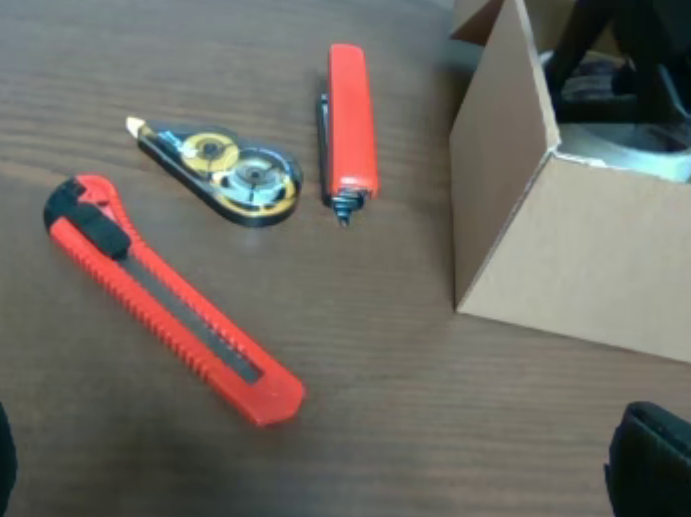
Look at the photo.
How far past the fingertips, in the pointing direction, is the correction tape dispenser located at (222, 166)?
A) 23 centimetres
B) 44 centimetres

A

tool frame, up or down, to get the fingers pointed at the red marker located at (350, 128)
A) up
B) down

B

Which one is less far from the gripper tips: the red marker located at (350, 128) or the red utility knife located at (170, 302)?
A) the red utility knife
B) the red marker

A

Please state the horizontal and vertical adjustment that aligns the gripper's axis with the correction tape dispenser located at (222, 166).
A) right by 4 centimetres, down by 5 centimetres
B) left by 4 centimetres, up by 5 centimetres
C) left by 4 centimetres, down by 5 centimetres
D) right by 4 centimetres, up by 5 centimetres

C

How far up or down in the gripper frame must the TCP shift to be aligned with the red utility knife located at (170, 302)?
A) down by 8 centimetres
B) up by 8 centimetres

A

